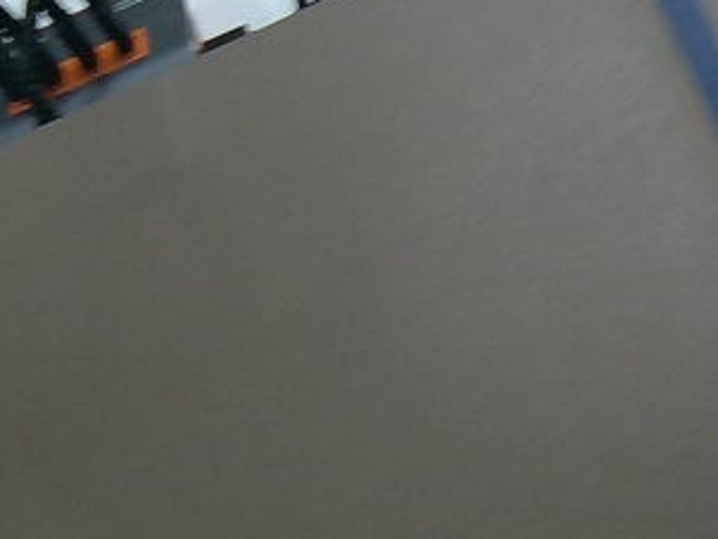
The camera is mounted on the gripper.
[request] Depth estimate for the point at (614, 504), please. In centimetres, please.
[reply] The point at (614, 504) sits about 24.5 centimetres away.
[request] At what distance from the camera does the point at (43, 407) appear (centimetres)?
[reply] Depth: 29.4 centimetres.
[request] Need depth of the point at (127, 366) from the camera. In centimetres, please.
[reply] About 29.1 centimetres from the camera.
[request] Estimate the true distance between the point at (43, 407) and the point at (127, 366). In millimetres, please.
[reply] The distance is about 25 millimetres.
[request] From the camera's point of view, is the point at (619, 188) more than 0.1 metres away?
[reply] yes
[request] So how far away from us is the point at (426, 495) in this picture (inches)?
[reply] I'd say 10.1 inches.
